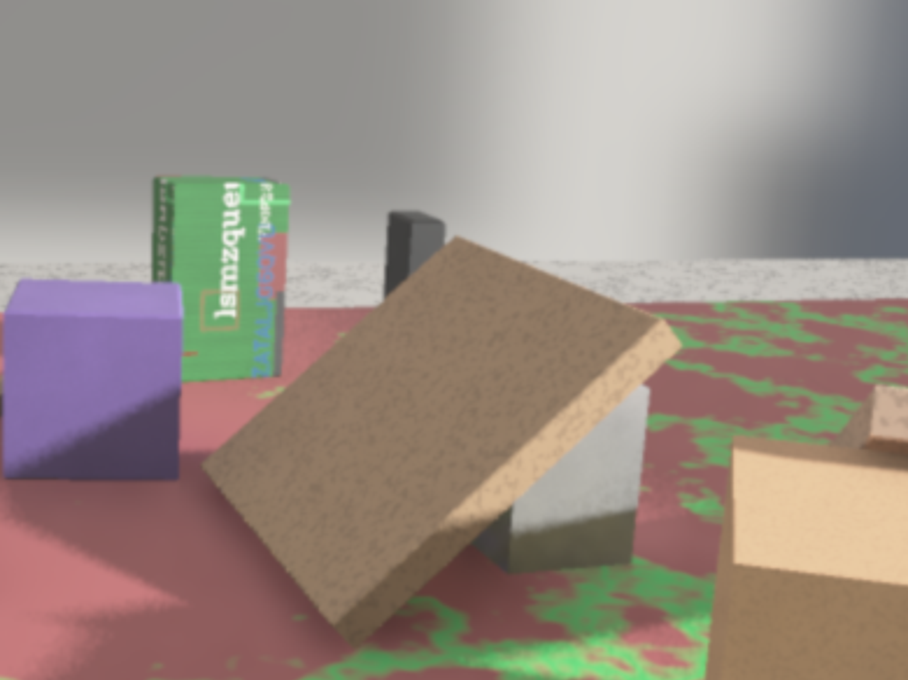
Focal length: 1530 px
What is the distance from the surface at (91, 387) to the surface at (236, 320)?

13.4 centimetres

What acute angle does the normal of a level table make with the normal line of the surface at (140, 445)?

90°

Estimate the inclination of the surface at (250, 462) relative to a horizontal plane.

42°

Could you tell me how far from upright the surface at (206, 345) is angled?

0°

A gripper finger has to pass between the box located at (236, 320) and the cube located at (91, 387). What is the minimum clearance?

6.6 centimetres

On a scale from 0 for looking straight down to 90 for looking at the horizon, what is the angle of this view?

78°

